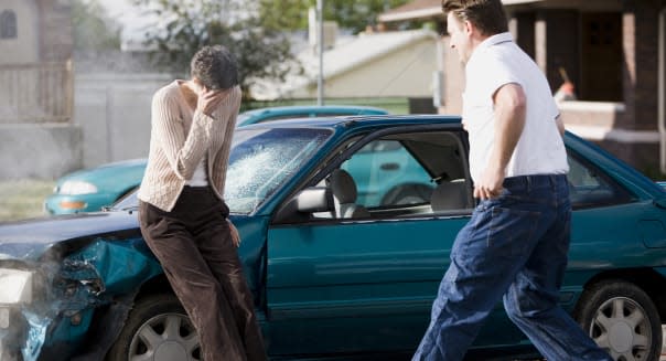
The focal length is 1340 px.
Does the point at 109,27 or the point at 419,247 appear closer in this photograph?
the point at 419,247

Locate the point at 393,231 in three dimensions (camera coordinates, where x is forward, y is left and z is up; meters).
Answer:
(6.67, -0.30, -0.25)

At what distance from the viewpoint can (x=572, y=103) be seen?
23.6m

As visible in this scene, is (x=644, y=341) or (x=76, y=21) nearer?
(x=644, y=341)

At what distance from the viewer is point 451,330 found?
5.49 meters

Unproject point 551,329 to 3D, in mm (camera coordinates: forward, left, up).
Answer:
(5645, -925, -629)

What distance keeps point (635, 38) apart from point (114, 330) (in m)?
15.9

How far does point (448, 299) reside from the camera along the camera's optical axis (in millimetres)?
5473

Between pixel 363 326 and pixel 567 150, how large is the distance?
1.51 m

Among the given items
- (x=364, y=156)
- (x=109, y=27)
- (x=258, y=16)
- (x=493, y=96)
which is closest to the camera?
(x=493, y=96)

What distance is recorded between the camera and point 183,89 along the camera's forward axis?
6.23 meters

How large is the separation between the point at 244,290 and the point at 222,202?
43 cm

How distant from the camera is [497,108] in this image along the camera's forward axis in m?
5.30

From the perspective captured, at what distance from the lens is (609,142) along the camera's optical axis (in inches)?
864

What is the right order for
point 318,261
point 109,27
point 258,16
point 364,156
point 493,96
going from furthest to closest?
point 109,27 → point 258,16 → point 364,156 → point 318,261 → point 493,96

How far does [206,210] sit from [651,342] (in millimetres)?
2464

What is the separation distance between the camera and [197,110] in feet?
20.1

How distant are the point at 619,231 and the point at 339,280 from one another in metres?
1.56

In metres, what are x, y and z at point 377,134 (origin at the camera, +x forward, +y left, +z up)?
(6.91, -0.23, 0.24)

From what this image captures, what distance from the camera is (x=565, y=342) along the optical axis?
5648mm

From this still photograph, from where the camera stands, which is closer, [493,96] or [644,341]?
[493,96]

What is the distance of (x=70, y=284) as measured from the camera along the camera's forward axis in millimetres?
6133

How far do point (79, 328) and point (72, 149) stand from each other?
1990 centimetres
